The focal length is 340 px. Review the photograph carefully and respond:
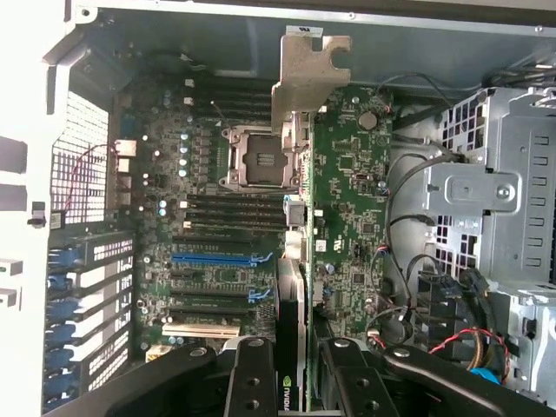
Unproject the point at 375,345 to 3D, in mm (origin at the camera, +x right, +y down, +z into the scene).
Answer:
(114, 154, 394)

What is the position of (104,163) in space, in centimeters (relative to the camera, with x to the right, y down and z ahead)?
(-17.7, -5.0, 34.9)

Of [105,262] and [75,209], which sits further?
[105,262]

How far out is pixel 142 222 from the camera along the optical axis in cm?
39.0

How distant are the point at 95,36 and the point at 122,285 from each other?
0.24 m

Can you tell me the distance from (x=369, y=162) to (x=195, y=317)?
268 mm

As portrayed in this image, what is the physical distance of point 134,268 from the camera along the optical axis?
391 millimetres

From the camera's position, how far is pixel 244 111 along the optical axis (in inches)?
15.27

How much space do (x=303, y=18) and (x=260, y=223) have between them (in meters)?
0.21

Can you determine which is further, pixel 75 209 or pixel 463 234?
pixel 463 234

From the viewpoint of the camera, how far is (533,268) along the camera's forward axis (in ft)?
1.03

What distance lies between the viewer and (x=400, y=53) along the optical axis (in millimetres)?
304

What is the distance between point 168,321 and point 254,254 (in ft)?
0.40

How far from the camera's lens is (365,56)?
31.8 cm

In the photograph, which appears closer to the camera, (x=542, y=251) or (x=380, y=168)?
(x=542, y=251)

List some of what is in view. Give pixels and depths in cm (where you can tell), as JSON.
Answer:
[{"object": "gpu", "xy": [299, 260]}, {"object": "empty CPU socket", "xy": [253, 156], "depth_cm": 38.8}, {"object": "motherboard", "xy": [347, 173], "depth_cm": 39.2}]

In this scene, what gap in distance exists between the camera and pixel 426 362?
0.307 feet

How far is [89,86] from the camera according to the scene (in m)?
0.30
